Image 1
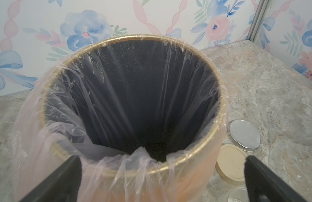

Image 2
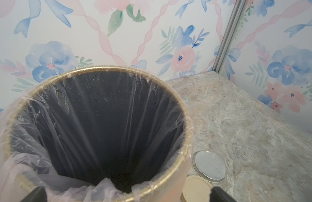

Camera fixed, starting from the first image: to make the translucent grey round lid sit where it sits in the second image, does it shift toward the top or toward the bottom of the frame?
toward the bottom

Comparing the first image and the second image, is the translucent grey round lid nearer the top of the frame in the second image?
no

